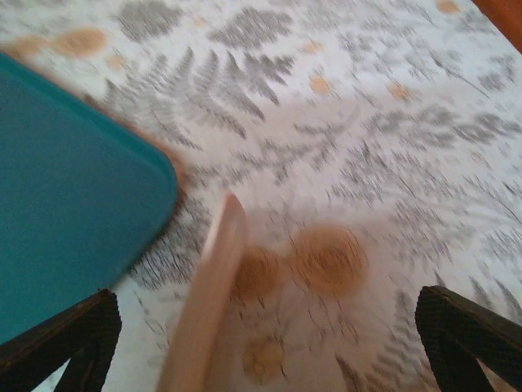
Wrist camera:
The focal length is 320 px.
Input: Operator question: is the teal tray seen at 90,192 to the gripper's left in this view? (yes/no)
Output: Yes.
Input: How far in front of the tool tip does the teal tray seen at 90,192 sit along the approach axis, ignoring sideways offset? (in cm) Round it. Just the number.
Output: 9
